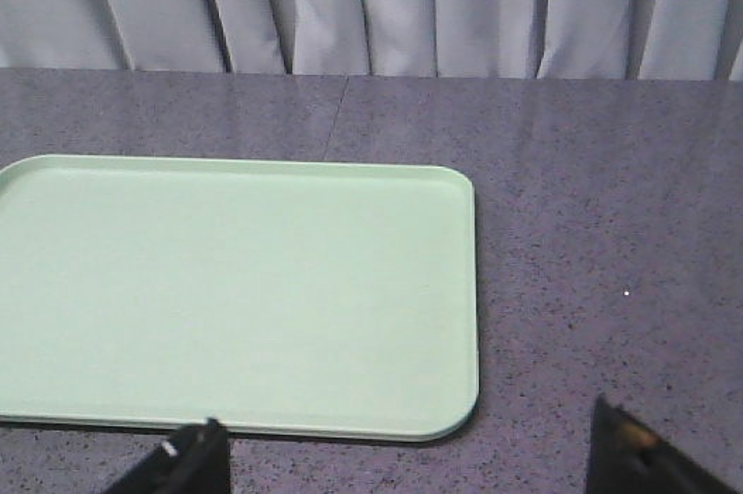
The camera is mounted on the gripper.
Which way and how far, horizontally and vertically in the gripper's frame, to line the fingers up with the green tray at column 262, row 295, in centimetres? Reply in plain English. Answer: The in-plane displacement from the gripper axis to the green tray at column 262, row 295 amounts to 8.9 cm left and 9.8 cm down.
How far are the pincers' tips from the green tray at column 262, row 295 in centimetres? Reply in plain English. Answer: The gap from the gripper tips to the green tray at column 262, row 295 is around 34.7 cm.
